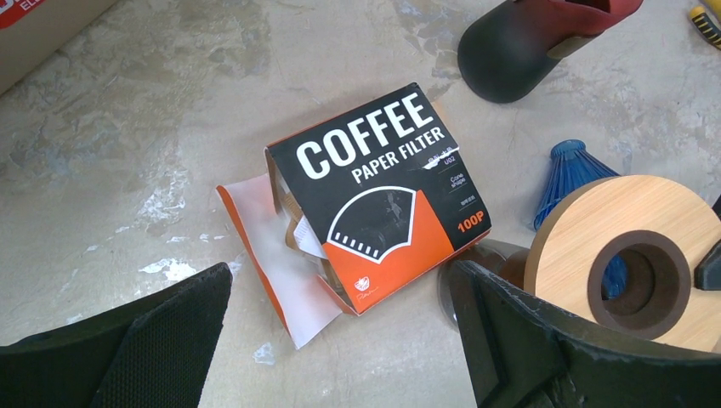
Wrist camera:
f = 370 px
**Question:** Planning a pinch grasp on the coffee filter box @ (361, 210): how wide is it?
**Answer:** It's about 18.0 centimeters across.

**Question:** I'd like to know which is nearer the camera: the round wooden collar or the coffee filter box @ (361, 210).
**Answer:** Pretty sure it's the round wooden collar.

